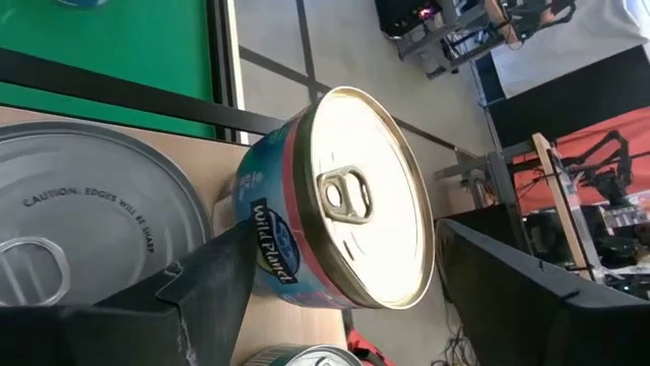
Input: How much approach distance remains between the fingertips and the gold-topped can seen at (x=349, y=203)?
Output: 0.015 metres.
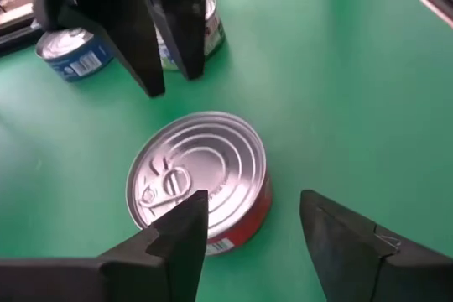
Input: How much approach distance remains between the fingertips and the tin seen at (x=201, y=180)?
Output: 0.039 metres.
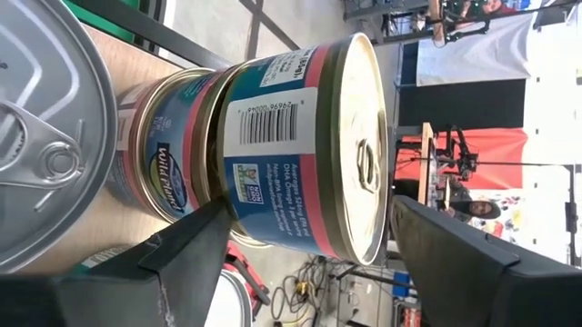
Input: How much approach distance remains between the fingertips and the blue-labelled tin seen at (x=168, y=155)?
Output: 0.011 metres.
